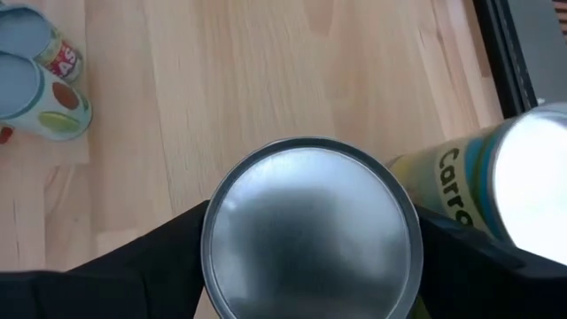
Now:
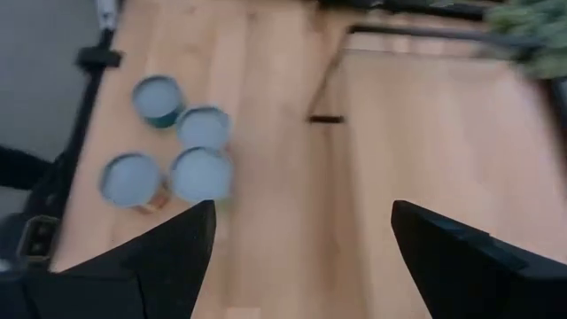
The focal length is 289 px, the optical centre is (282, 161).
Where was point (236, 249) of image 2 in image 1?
[103, 172]
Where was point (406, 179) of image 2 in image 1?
[219, 39]
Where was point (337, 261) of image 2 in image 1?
hidden
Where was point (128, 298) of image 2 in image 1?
on the gripper
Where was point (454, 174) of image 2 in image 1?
[284, 25]
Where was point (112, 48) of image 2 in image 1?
out of view
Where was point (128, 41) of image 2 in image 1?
out of view
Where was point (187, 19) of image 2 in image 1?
out of view
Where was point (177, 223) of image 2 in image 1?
on the gripper
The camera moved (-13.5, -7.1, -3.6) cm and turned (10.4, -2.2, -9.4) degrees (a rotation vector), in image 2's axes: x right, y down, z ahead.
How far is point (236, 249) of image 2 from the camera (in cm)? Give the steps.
Same point in image 1: (103, 172)
Lens distortion: small
With the camera's turn undone = (103, 172) rotated by (-10.4, 2.2, 9.4) degrees = (112, 196)
Shift in x = 112 - 236 = -124 px
Pixels from centre = 112 - 282 = -170 px
Depth = (focal length * move right - pixels from centre * move ahead) / shift = (289 * (-13.5) - (-170) * (-3.6)) / (-124) = (-3901.5 - 612) / (-124) = -4513.5 / (-124) = 36.4 cm
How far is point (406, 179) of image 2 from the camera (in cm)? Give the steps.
Same point in image 1: (219, 39)
Lens distortion: small
With the camera's turn undone = (219, 39) rotated by (-10.4, 2.2, 9.4) degrees = (249, 90)
Shift in x = 249 - 406 = -157 px
Pixels from centre = 249 - 282 = -33 px
Depth = (focal length * move right - pixels from centre * move ahead) / shift = (289 * (-13.5) - (-33) * (-3.6)) / (-157) = (-3901.5 - 118.8) / (-157) = -4020.3 / (-157) = 25.6 cm
